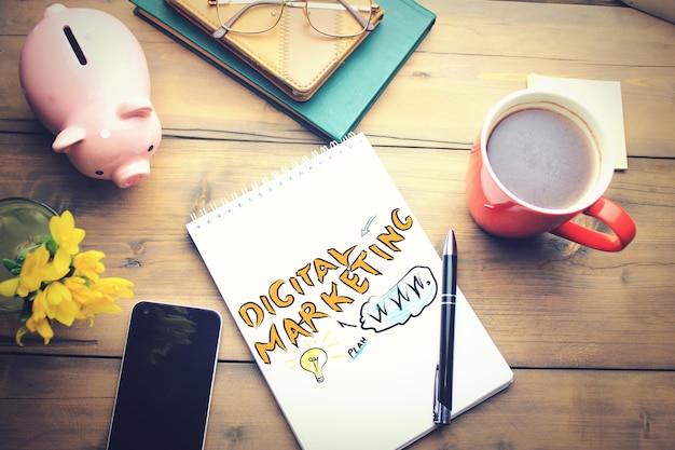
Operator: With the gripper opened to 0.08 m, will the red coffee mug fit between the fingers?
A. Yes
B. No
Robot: B.
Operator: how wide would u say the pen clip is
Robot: 0.005 m.
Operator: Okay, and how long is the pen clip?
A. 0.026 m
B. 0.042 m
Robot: B.
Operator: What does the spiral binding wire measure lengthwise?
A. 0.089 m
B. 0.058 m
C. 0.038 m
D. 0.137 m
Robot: D.
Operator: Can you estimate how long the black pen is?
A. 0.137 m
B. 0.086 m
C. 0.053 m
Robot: A.
